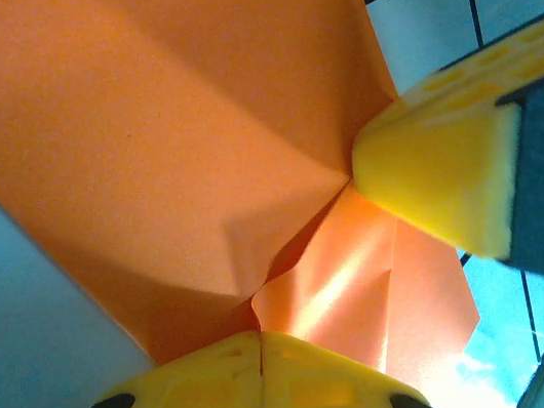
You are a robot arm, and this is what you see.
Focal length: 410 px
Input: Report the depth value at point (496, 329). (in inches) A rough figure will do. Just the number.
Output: 7
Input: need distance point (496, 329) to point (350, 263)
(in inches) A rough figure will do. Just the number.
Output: 4
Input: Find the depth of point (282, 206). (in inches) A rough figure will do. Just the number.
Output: 4
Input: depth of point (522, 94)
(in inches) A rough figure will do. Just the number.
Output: 3
